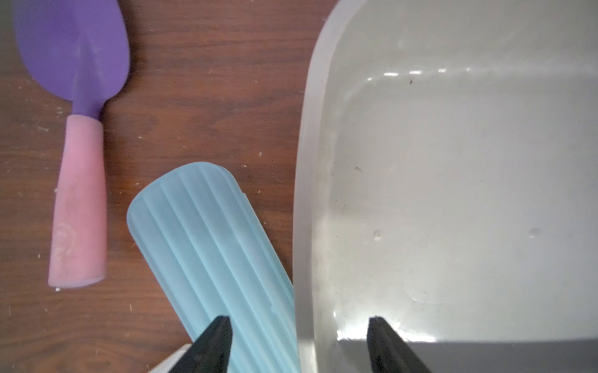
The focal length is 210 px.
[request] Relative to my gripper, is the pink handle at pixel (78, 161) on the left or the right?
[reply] left
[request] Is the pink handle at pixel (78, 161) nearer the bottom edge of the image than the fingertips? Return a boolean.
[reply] false
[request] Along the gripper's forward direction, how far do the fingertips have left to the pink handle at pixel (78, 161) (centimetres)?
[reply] 6.8 cm
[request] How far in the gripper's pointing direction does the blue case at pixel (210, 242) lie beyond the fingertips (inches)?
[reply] 2.1 in
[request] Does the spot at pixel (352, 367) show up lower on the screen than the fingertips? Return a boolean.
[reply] true
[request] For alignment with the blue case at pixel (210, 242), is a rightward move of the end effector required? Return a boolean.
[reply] false
